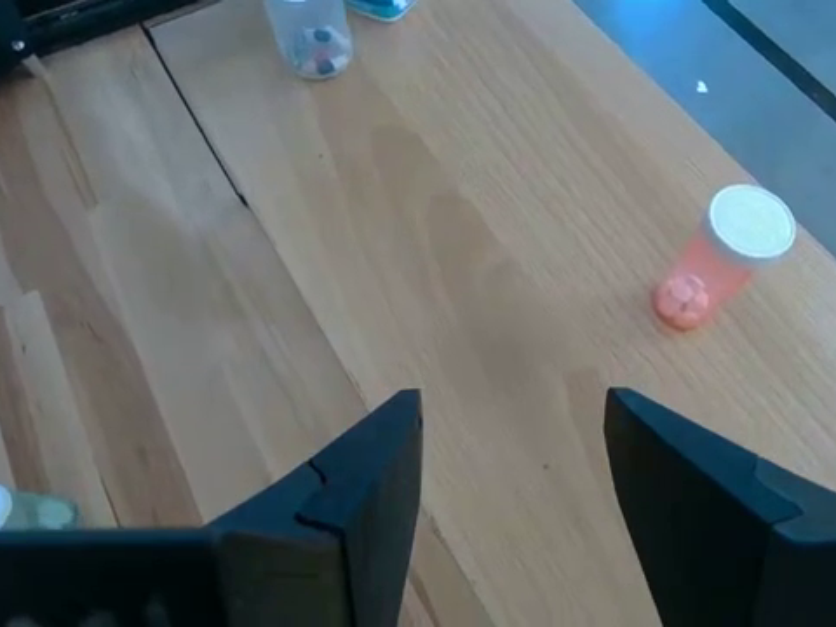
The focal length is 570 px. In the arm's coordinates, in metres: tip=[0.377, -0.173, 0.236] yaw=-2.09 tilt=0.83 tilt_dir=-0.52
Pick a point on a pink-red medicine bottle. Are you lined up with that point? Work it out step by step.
Pink-red medicine bottle: pixel (746, 234)
Where the gripper would land if it went straight down: (500, 494)
Offset right in the image ≈ 0.072 m
Offset up in the image ≈ 0.064 m
Image right, in the arm's axes = (cos(yaw), sin(yaw)) = (cos(-2.09), sin(-2.09)) = (-0.496, -0.868)
Image up, in the arm's axes = (-sin(yaw), cos(yaw)) = (0.868, -0.496)
Move = offset right * image right + offset up * image up = 0.072 * (-0.496, -0.868) + 0.064 * (0.868, -0.496) = (0.020, -0.094) m
Goal = tip + move = (0.377, -0.173) + (0.020, -0.094) = (0.397, -0.267) m
Distance to move = sqrt(0.020^2 + (-0.094)^2) = 0.096 m
Lined up (within 0.02 m)? 0.096 >= 0.02, so no
